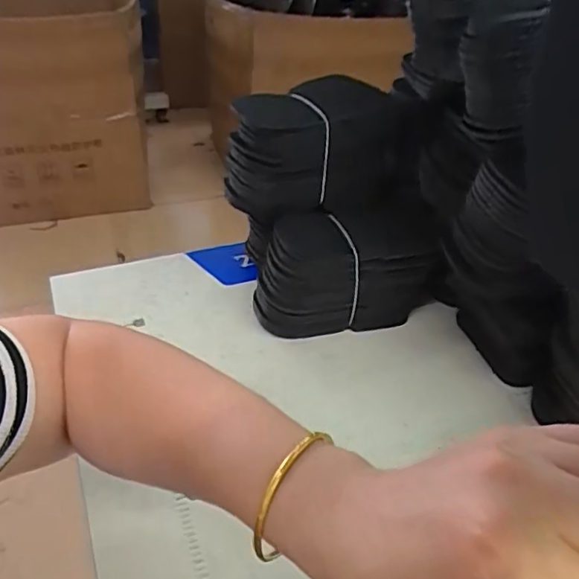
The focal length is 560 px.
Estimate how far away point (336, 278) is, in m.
0.514
